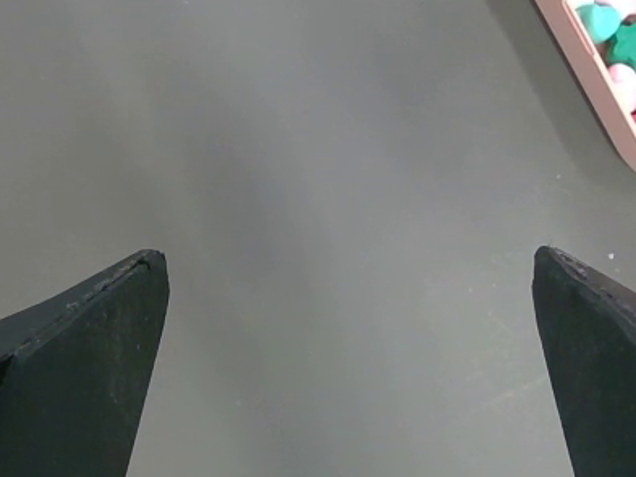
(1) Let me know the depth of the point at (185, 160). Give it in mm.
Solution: 316 mm.
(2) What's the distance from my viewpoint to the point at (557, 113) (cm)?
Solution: 28.8 cm.
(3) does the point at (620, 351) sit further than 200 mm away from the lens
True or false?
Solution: False.
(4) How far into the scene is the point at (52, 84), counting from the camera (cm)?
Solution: 32.0 cm.
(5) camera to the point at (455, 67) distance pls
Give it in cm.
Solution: 29.1 cm.
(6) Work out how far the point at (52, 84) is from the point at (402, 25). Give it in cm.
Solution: 17.8 cm.
